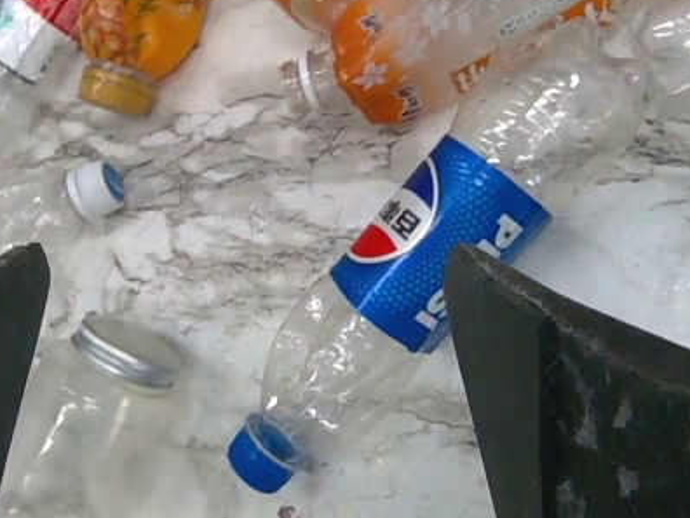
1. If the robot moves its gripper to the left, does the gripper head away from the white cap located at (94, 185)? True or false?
false
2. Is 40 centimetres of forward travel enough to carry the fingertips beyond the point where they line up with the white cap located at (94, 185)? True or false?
true
